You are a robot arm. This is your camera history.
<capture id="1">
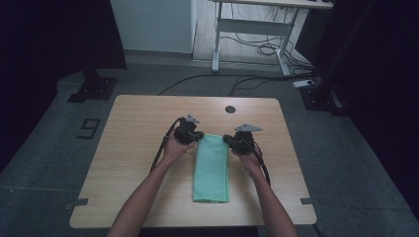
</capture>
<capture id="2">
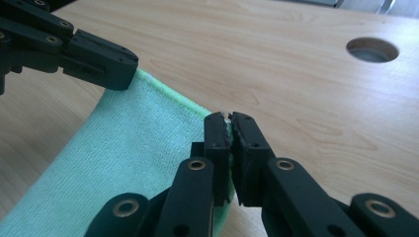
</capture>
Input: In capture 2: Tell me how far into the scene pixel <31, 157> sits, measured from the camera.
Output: It's about 203 millimeters away.
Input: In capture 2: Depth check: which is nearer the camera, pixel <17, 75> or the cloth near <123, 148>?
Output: It's the cloth near <123, 148>.
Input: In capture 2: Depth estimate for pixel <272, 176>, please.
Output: Its depth is about 66 millimeters.
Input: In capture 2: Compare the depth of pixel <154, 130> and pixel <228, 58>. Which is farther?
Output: Pixel <228, 58> is the farther one.
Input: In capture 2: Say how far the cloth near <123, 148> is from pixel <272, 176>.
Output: Straight line: 95 millimeters.
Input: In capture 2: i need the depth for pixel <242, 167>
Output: Its depth is about 78 millimeters.
